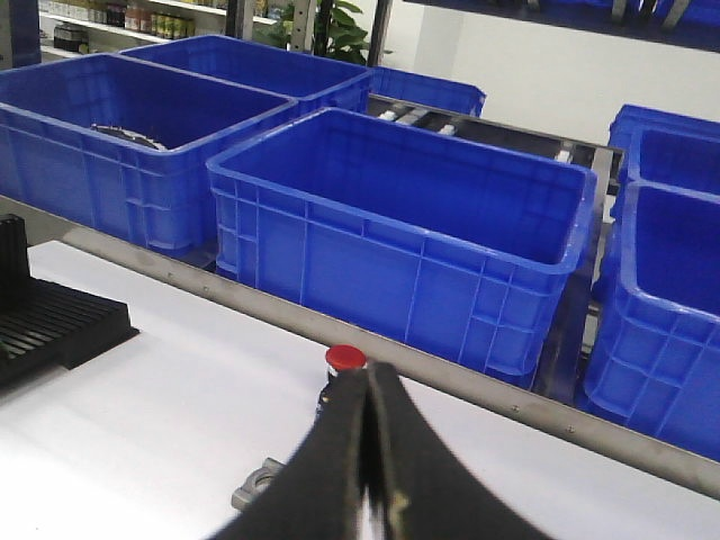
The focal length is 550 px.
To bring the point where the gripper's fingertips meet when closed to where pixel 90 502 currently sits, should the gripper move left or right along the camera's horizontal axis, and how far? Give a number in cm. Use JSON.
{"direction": "left", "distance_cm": 20.3}

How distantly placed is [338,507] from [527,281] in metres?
0.502

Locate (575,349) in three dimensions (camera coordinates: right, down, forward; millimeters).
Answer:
(259, 109, 660)

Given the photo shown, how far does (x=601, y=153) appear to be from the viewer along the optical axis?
4.362 feet

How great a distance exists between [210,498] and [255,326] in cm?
26.4

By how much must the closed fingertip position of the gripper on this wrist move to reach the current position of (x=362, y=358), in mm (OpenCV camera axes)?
(3, 63, 403)

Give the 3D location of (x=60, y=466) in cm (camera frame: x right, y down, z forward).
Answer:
(-23.6, 16.7, 44.6)

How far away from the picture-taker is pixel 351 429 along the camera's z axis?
0.287 ft

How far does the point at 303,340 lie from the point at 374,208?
321mm

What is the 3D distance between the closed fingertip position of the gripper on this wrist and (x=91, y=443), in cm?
44.1

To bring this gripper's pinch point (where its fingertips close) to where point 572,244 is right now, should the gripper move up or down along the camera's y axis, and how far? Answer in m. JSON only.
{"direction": "up", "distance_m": 0.045}

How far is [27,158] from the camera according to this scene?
777 mm

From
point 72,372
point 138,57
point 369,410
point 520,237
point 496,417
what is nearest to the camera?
point 369,410

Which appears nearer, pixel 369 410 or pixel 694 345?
pixel 369 410

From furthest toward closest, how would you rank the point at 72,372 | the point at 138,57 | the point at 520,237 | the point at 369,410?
the point at 138,57, the point at 520,237, the point at 72,372, the point at 369,410

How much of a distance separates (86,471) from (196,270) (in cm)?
31.7

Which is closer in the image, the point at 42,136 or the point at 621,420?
the point at 621,420

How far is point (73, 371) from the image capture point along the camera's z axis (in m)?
0.553

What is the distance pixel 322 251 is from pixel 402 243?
0.334ft

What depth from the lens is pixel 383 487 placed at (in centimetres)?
8.2

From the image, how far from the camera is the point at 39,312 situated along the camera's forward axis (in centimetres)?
58.5

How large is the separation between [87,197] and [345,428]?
2.547 feet

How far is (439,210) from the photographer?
87.6 centimetres

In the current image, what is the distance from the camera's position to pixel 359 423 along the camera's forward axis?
0.090 metres

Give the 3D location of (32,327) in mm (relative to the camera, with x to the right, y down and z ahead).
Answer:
(-322, 70, 556)

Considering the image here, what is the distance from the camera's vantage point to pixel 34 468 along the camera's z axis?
0.440m

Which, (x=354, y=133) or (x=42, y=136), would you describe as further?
(x=354, y=133)
